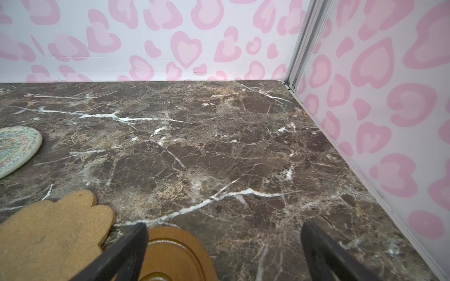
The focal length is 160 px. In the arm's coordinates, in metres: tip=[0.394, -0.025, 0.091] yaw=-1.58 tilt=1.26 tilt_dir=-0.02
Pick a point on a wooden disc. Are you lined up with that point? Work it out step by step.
Wooden disc: pixel (177, 260)
Spot straight below the gripper: (217, 262)
Error right in the image ≈ -0.038 m
Error up in the image ≈ 0.001 m
Image right, in the arm's axes = (cos(yaw), sin(yaw)) = (cos(-1.58), sin(-1.58)) = (-0.009, -1.000)
Image up, in the arm's axes = (-sin(yaw), cos(yaw)) = (1.000, -0.009)
Move = error right * image right + error up * image up = -0.038 * (-0.009, -1.000) + 0.001 * (1.000, -0.009) = (0.001, 0.038) m
Target = tip + move = (0.394, -0.025) + (0.001, 0.038) = (0.395, 0.013) m
Length of the move = sqrt(0.001^2 + 0.038^2) = 0.038 m
Lined up (within 0.02 m)? 0.038 >= 0.02, so no
